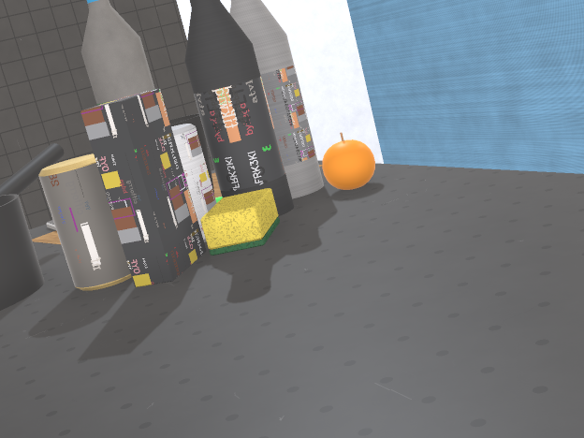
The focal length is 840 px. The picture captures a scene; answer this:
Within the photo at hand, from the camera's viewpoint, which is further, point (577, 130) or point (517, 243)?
point (577, 130)

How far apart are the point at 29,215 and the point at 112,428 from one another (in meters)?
1.049

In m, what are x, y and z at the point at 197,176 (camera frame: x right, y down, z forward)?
(-0.099, -0.044, 0.880)

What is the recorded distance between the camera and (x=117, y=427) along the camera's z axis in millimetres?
483

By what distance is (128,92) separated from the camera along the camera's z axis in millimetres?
1210

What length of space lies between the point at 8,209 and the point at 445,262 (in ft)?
1.494

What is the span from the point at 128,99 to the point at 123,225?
4.44 inches

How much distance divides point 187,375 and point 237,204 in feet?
1.074

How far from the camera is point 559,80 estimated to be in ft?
3.655

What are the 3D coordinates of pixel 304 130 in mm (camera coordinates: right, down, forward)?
(15, -105, 1000)

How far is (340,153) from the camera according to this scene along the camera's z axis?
3.084 ft

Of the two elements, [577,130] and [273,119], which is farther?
[577,130]

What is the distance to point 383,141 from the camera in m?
1.543

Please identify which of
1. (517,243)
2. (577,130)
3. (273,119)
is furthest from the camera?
(577,130)

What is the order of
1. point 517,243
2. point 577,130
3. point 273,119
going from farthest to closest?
1. point 577,130
2. point 273,119
3. point 517,243

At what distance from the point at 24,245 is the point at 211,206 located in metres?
0.195

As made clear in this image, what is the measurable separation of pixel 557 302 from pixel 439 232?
21.4 cm

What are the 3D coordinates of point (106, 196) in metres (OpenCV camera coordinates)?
(-0.176, -0.022, 0.799)

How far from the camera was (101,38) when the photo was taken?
1.197m

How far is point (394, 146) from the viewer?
1515 millimetres

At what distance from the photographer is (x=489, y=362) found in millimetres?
443

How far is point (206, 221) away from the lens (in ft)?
2.680
